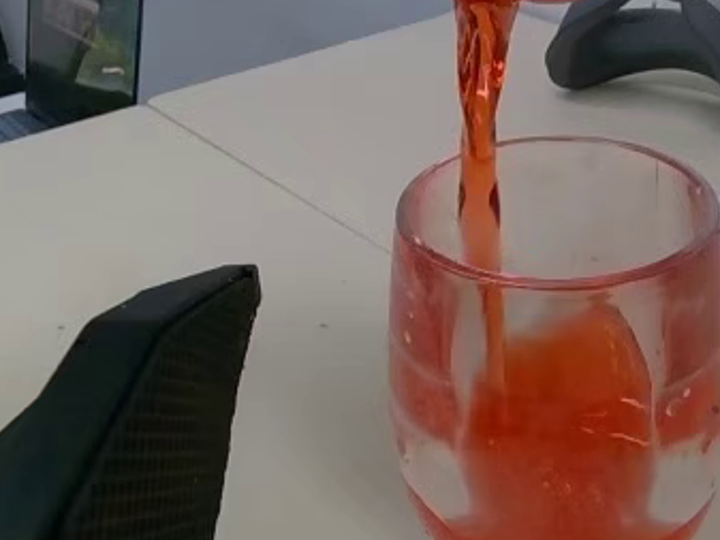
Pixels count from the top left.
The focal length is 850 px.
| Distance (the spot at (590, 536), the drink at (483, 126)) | 9 cm |
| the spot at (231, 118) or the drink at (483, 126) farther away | the spot at (231, 118) |
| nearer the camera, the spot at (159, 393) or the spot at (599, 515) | the spot at (159, 393) |
